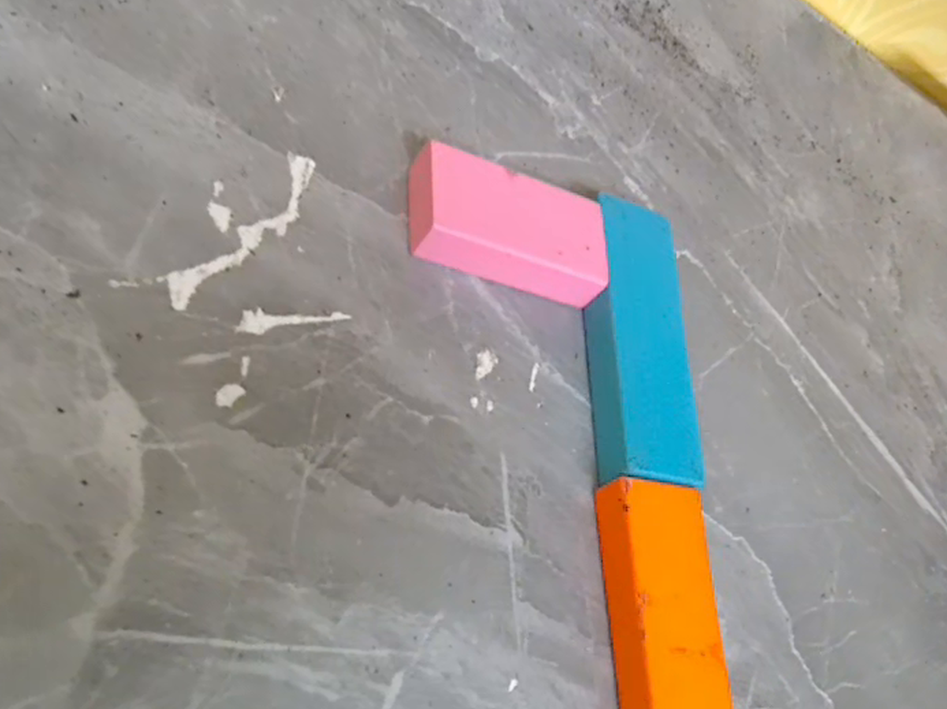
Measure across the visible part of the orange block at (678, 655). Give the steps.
Real size ≈ 3.0 cm
Edges: (614, 663), (722, 650)
Apparent size = √((722 − 614)² + (663 − 650)²) = 109 px
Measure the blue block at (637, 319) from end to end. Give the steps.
Real size ≈ 8.8 cm
Edges: (627, 203), (651, 479)
Apparent size = √((651 − 627)² + (479 − 203)²) = 277 px
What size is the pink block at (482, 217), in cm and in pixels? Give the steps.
Real size ≈ 6.2 cm
Edges: (410, 194), (606, 259)
Apparent size = √((606 − 410)² + (259 − 194)²) = 206 px
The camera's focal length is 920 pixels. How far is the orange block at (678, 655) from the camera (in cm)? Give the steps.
Depth = focal length × real size / apparent size = 920 × 3.0 / 109 = 25.3 cm
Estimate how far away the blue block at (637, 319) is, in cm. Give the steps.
Depth = focal length × real size / apparent size = 920 × 8.8 / 277 = 29.2 cm
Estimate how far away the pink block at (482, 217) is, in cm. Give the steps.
Depth = focal length × real size / apparent size = 920 × 6.2 / 206 = 27.7 cm
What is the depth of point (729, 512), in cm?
29.3
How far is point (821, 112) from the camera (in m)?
0.411
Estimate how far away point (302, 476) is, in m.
0.218
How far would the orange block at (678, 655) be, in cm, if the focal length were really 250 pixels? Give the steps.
Depth = focal length × real size / apparent size = 250 × 3.0 / 109 = 6.9 cm
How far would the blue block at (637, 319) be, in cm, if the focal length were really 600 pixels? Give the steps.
Depth = focal length × real size / apparent size = 600 × 8.8 / 277 = 19.1 cm
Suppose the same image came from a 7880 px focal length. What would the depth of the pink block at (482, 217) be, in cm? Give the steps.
Depth = focal length × real size / apparent size = 7880 × 6.2 / 206 = 237.2 cm
